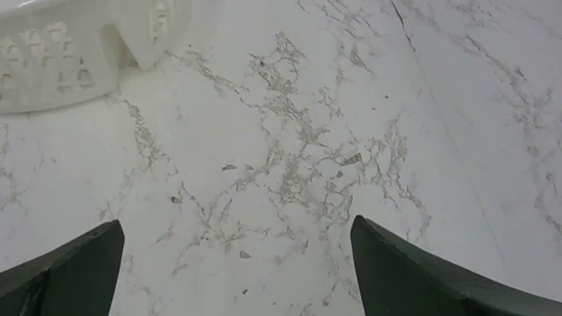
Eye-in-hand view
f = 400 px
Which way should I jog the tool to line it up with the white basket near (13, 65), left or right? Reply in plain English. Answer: My answer: left.
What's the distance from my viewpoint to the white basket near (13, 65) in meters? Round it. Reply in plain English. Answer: Estimated at 0.35 m.
